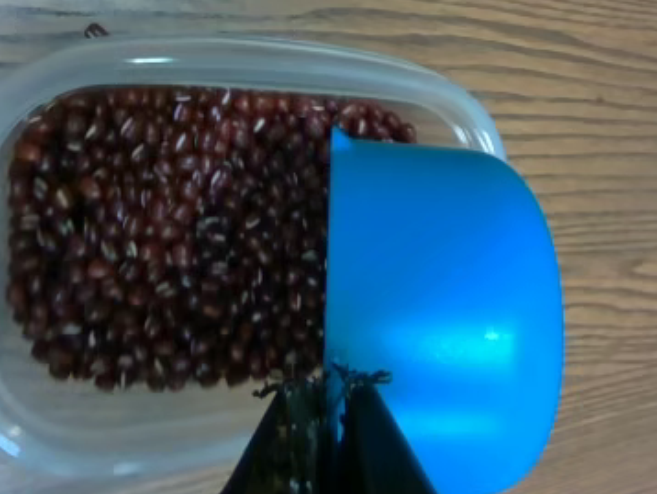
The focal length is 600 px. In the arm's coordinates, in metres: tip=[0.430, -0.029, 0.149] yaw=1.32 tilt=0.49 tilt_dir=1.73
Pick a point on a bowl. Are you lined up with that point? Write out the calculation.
Bowl: pixel (77, 432)
Where the gripper would land: (203, 237)
Offset right in the image ~ -0.040 m
Offset up in the image ~ -0.045 m
Image right, in the arm's axes = (cos(yaw), sin(yaw)) = (cos(1.32), sin(1.32)) = (0.248, 0.969)
Image up, in the arm's axes = (-sin(yaw), cos(yaw)) = (-0.969, 0.248)
Move = offset right * image right + offset up * image up = -0.040 * (0.248, 0.969) + (-0.045) * (-0.969, 0.248) = (0.034, -0.050) m
Target = tip + move = (0.430, -0.029) + (0.034, -0.050) = (0.464, -0.079) m
Length of the move = sqrt(0.034**2 + (-0.050)**2) = 0.060 m
Lined up (within 0.02 m)? 0.060 >= 0.02, so no
